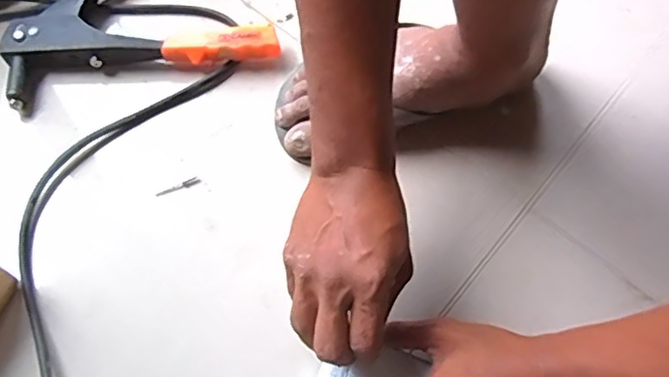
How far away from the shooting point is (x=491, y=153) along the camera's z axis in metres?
0.55

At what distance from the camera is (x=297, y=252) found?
1.313ft

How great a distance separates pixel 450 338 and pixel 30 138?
2.283ft

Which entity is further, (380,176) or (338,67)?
(380,176)

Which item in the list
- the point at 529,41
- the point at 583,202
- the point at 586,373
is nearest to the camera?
the point at 586,373

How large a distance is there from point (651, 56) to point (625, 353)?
37.4 cm

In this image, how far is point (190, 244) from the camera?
49.1 centimetres

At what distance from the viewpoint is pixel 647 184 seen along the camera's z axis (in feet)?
1.78

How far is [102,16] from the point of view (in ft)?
1.89

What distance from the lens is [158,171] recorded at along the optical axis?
51.4 cm

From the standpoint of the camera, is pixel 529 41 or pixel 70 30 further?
pixel 70 30

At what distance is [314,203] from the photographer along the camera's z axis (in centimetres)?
41.5

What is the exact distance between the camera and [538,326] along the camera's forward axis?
473mm

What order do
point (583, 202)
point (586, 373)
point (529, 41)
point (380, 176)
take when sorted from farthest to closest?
1. point (583, 202)
2. point (529, 41)
3. point (380, 176)
4. point (586, 373)

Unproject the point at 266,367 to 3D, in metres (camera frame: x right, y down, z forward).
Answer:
(-0.050, 0.133, 0.451)

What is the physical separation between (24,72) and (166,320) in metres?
0.26

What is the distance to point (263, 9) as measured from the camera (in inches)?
23.60

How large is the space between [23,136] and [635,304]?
785 mm

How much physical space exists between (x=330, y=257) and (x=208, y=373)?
0.14 meters

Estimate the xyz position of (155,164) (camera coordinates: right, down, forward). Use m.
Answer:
(-0.153, -0.021, 0.515)

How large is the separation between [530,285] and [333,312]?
0.19 m

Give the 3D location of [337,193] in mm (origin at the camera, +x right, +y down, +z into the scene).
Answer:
(2, 3, 404)
